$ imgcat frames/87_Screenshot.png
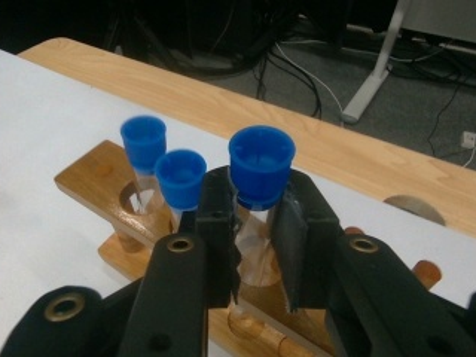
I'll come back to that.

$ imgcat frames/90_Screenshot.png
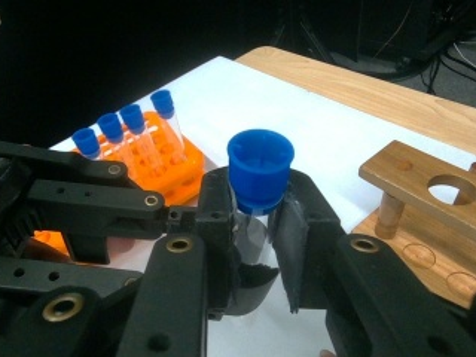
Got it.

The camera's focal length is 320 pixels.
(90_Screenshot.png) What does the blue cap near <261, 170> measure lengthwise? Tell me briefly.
Lengthwise, the blue cap near <261, 170> comes in at around 0.8 in.
